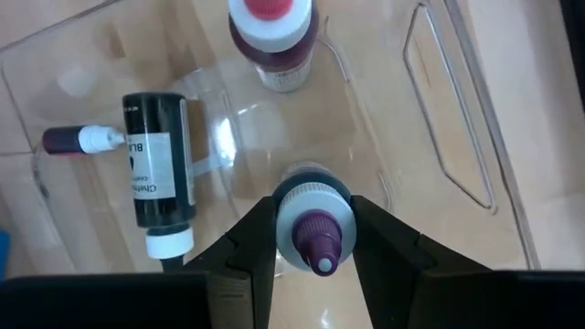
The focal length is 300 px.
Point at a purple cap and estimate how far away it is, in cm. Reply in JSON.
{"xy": [313, 228], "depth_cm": 8.8}
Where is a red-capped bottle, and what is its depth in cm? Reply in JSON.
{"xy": [271, 33], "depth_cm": 9.6}
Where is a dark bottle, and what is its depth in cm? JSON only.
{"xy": [157, 174], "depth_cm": 16.6}
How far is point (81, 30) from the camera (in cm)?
19.8
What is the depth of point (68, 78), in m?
0.201
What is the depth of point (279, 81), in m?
0.157
